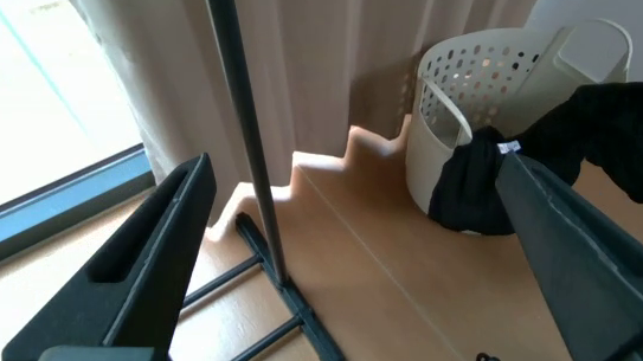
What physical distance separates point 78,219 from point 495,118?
1.086m

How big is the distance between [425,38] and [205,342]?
814 mm

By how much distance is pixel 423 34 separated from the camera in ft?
2.805

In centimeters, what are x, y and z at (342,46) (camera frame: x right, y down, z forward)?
(4.2, -26.2, 75.6)

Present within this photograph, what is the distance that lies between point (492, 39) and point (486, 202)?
452 millimetres

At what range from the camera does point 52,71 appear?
91.9cm

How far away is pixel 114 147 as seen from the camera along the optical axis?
106.9cm

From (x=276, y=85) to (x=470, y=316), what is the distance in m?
0.638

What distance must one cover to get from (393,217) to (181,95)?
1.848ft

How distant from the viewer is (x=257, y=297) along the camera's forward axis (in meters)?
0.836

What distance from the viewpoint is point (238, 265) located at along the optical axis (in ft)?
2.840

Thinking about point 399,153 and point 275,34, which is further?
point 399,153

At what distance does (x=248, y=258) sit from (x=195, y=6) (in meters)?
0.532

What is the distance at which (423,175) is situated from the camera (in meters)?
0.822

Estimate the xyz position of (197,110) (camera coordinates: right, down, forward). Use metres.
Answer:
(-0.229, -0.130, 0.720)

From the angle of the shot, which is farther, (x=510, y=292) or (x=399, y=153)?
(x=399, y=153)

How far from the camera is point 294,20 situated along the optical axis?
72.5 cm

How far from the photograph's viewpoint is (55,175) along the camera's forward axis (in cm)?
99.9

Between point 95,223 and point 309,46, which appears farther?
point 95,223

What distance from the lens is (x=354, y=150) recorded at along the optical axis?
1.091m

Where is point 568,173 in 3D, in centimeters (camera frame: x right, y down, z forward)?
(42.0, -1.2, 64.3)
